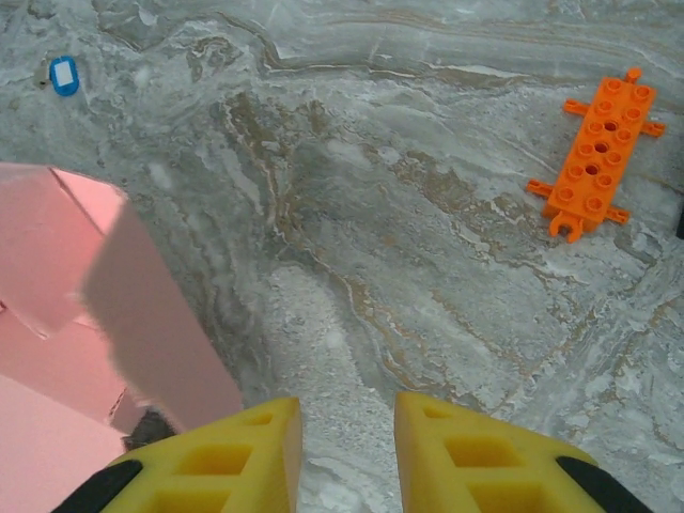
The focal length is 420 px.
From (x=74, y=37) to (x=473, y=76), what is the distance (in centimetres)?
39.3

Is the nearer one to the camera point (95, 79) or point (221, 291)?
point (221, 291)

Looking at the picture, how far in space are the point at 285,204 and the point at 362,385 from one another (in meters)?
0.139

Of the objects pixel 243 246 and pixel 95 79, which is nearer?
pixel 243 246

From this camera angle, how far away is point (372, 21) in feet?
1.118

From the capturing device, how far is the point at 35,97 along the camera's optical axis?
402mm

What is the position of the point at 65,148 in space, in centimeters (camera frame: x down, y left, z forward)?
(-9.9, 25.1, 37.4)

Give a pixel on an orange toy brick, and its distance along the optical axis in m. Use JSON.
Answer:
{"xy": [599, 150], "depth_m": 0.257}

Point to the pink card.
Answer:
(53, 322)

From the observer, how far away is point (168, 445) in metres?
0.070

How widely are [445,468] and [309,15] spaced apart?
38.4 centimetres

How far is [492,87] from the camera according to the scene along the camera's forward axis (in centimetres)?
30.0

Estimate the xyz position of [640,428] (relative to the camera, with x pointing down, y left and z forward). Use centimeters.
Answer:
(9.2, -16.0, 22.2)

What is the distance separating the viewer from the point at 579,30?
0.299 m

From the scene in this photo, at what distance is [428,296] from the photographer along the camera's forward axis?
26.7cm

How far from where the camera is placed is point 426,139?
11.78 inches

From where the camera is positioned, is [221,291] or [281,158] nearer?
[221,291]

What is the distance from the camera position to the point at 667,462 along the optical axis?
0.215 meters

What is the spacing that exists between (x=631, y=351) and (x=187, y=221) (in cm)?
30.8
